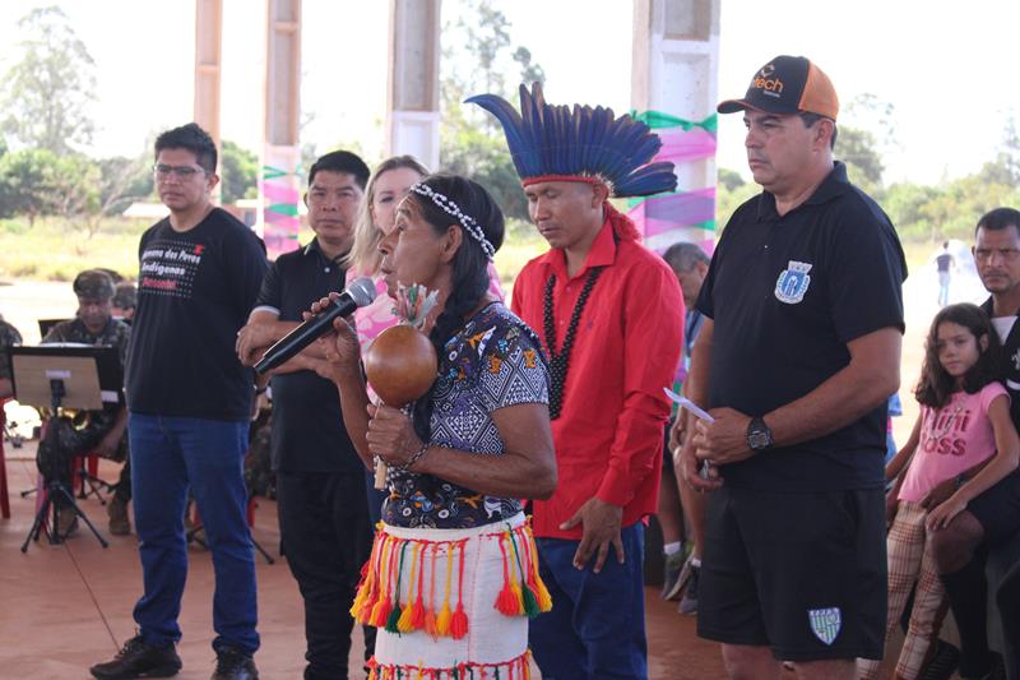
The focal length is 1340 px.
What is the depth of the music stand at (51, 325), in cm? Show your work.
Opposite edges: (41, 340), (70, 319)
Physical size ≈ 27.4 cm
Apparent size = √((70 − 41)² + (340 − 319)²) = 36 px
Distance = focal length × physical size ÷ apparent size = 1340 × 27.4 ÷ 36 = 1019.9 cm
